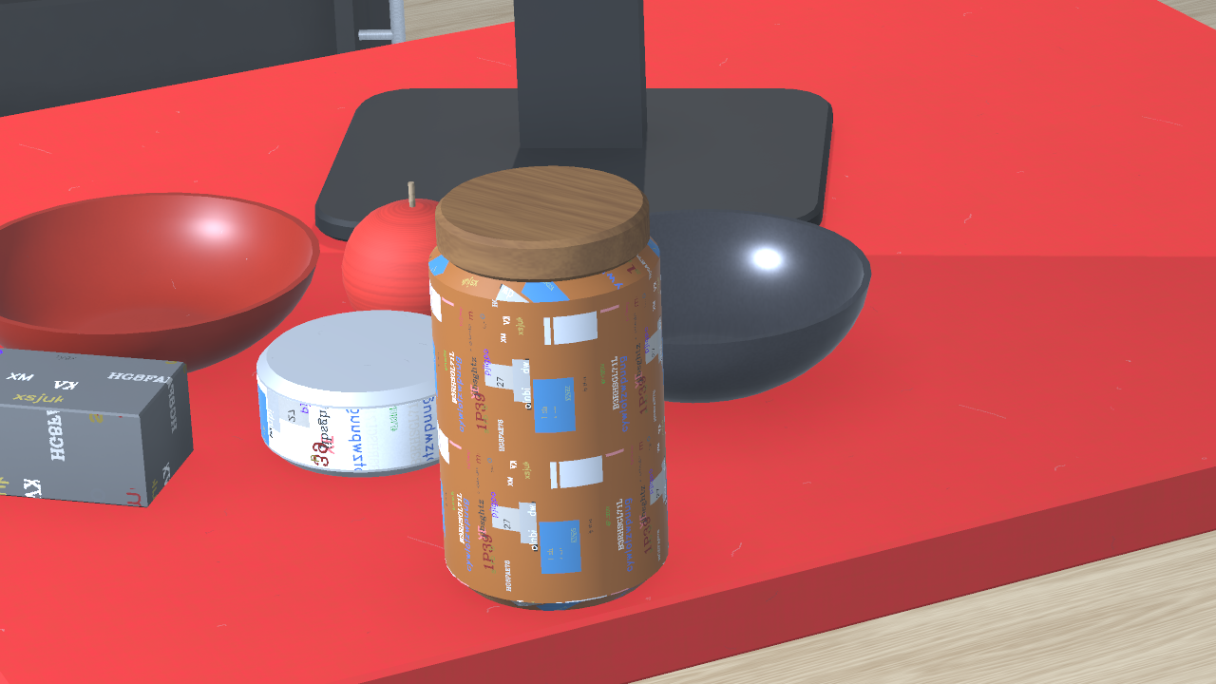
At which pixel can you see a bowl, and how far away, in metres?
[152,276], 1.621 metres

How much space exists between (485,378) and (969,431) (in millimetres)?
239

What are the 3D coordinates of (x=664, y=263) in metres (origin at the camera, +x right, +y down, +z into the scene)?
(0.023, -0.032, 1.582)

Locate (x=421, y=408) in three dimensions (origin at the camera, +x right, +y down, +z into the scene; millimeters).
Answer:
(-69, 25, 1451)

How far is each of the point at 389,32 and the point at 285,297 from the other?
147.6 cm

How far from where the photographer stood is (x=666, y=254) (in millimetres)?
1582

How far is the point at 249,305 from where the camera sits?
1595 millimetres

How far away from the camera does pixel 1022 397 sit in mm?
1507

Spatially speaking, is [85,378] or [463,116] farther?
[463,116]

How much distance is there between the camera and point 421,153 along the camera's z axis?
1.74 meters

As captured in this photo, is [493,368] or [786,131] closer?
[493,368]

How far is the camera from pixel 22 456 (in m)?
1.45

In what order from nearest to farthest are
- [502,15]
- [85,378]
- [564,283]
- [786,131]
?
[564,283]
[85,378]
[786,131]
[502,15]

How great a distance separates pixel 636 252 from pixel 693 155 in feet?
1.35

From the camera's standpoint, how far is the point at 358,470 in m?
1.46

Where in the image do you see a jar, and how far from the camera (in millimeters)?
[549,387], 1317 millimeters

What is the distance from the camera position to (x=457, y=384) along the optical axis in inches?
52.45

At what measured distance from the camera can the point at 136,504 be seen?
1.44 metres

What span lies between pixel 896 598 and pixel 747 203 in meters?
0.31
